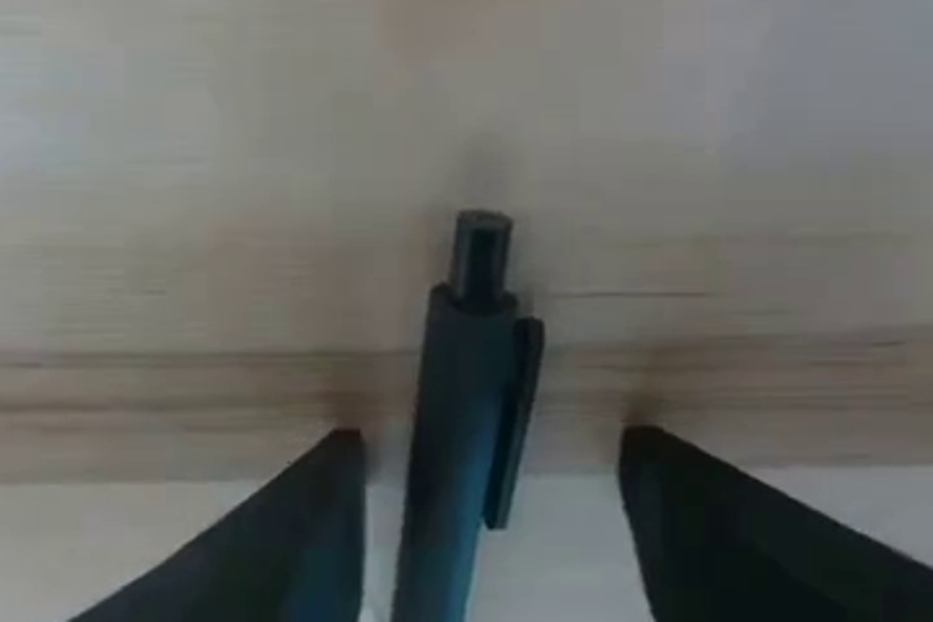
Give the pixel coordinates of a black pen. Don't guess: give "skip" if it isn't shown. (454, 491)
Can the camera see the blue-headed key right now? no
